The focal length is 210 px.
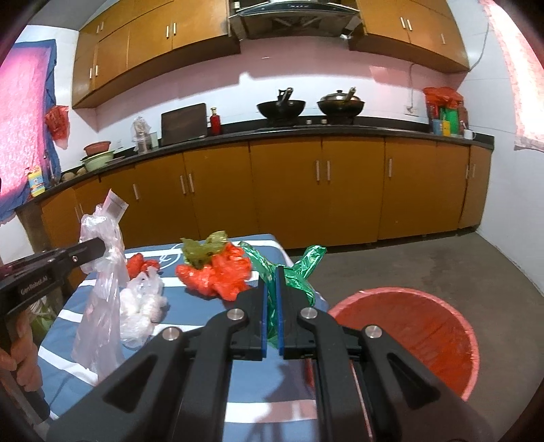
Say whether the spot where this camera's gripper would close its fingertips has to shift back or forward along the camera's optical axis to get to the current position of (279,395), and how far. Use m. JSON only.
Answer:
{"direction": "forward", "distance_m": 0.052}

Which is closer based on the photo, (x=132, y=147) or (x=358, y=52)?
(x=358, y=52)

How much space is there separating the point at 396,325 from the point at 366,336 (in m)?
0.377

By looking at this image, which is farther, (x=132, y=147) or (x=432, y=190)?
(x=132, y=147)

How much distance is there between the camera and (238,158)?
106.1 cm

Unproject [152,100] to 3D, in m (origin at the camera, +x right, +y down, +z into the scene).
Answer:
(-1.051, -1.073, 1.398)

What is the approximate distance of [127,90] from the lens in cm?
134.3

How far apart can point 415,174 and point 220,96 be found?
1.504m

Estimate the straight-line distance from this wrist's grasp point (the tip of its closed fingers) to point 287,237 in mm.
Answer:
1119

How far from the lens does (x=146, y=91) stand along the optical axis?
136.1 cm

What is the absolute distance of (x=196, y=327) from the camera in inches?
11.38

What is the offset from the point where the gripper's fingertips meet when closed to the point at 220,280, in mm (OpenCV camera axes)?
(-84, 59, 198)

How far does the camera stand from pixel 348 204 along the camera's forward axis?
113.7cm

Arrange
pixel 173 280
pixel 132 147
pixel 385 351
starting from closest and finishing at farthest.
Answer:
1. pixel 385 351
2. pixel 173 280
3. pixel 132 147

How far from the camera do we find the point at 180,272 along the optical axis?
1.120 ft

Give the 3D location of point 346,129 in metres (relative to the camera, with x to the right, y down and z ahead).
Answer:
(0.396, -0.481, 0.963)

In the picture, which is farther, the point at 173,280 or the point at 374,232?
the point at 374,232

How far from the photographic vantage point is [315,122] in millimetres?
1130

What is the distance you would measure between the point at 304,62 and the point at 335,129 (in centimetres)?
81.6

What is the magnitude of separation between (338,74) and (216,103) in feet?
3.282

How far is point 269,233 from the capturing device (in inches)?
48.47

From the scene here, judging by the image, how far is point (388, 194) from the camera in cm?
109.4

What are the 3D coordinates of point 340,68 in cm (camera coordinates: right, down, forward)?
(54.8, -120.9, 125.4)

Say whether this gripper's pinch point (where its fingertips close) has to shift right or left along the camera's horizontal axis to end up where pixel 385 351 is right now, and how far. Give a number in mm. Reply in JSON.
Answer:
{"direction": "right", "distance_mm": 38}

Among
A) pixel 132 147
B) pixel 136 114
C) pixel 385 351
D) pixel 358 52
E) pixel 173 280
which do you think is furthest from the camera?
pixel 132 147

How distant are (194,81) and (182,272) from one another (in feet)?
5.448

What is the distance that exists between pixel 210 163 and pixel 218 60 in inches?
39.19
